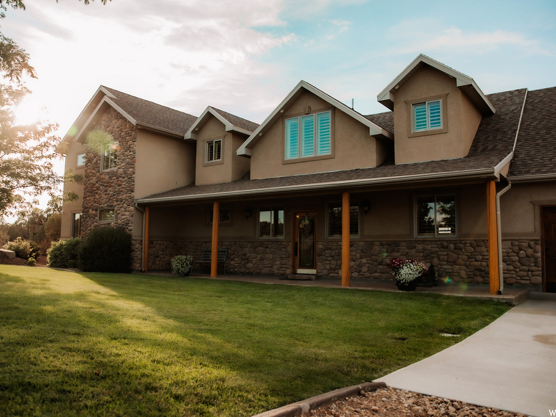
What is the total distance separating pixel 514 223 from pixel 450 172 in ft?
9.22

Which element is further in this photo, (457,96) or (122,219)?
(122,219)

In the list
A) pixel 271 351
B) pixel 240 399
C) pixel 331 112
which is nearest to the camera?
pixel 240 399

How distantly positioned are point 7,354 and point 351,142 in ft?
36.6

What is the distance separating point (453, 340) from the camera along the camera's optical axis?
605 centimetres

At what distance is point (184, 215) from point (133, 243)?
2.50m

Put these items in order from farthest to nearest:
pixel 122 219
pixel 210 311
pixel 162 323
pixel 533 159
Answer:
pixel 122 219, pixel 533 159, pixel 210 311, pixel 162 323

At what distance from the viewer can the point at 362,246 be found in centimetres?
1323

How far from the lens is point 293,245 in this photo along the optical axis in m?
14.7

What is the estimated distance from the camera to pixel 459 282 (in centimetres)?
1156

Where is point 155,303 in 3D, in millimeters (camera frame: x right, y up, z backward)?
(-2190, -1707, -7643)

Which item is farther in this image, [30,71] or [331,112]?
[331,112]

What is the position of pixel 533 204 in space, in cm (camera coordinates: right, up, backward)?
(636, 9, -1078)

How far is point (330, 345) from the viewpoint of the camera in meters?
5.36

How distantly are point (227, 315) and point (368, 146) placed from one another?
7922 mm

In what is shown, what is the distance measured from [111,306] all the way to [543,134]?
11.8m

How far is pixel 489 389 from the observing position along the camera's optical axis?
406 cm

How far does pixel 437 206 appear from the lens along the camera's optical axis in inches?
479

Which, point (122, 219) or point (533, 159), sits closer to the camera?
point (533, 159)

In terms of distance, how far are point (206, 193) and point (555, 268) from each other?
33.1 feet

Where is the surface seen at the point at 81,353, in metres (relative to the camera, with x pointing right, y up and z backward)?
(-1.85, -1.37, -4.00)

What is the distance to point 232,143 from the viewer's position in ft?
54.0

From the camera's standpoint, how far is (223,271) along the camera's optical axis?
636 inches
